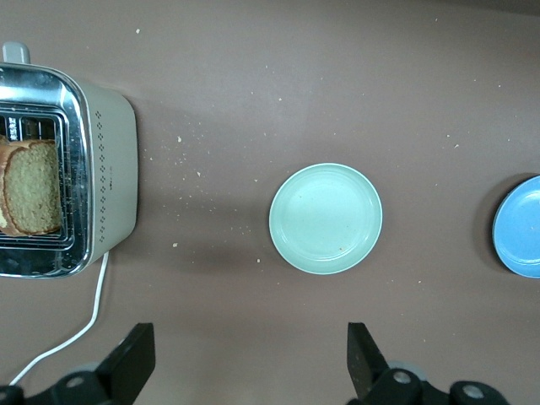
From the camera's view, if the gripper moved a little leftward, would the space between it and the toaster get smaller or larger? smaller
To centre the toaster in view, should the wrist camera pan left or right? left
